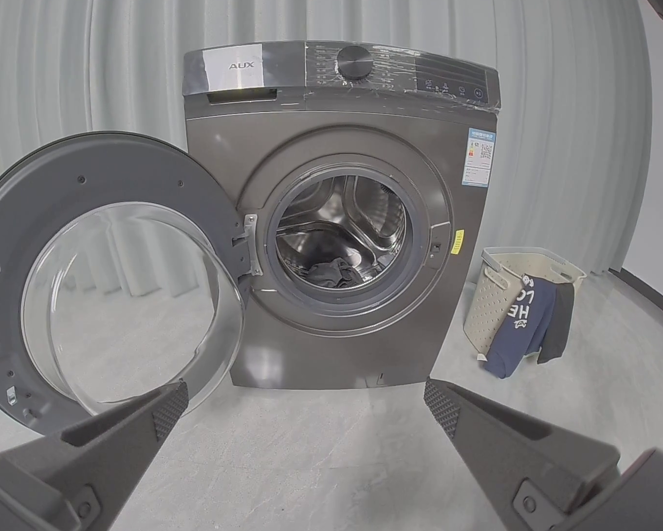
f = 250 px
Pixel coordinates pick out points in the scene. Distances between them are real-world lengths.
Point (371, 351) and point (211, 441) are 19 inches apart.
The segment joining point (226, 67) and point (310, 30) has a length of 27 inches.
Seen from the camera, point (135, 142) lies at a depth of 9 inches.
